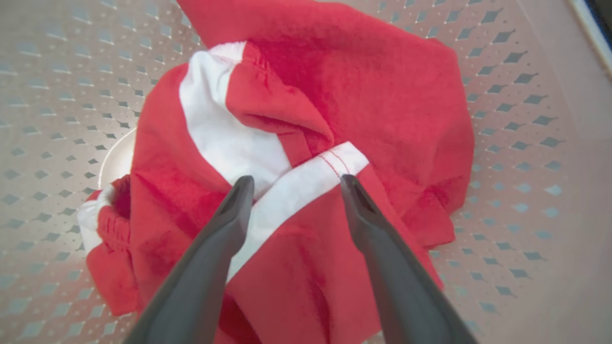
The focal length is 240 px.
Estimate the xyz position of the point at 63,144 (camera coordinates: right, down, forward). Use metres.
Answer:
(-0.140, -0.012, 0.128)

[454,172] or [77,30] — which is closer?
[77,30]

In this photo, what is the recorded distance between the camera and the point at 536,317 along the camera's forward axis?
3.89 inches

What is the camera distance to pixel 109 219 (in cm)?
11.3

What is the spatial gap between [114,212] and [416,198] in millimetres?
166

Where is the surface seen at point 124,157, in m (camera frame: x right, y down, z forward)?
(-0.140, -0.005, 0.176)

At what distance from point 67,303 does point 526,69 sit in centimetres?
27.0

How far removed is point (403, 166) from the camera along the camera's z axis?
12.9cm

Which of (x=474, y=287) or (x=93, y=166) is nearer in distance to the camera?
(x=474, y=287)

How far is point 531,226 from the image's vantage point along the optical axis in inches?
4.96

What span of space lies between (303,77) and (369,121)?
4.0cm

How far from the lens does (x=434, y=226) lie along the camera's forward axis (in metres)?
0.148

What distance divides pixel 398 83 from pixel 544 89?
77mm

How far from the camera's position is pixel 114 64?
0.118 meters

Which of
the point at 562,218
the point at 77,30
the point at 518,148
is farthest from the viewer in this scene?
the point at 518,148

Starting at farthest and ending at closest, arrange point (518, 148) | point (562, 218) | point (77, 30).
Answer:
1. point (518, 148)
2. point (562, 218)
3. point (77, 30)

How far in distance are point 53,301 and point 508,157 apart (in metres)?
0.268

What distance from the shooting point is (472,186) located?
0.168 m

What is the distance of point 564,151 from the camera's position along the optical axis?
115 millimetres

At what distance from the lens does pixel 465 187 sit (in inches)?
6.19

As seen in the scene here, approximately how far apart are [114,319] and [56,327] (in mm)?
30

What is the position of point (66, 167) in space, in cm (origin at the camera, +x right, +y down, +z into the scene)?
(-14.7, 0.2, 13.6)
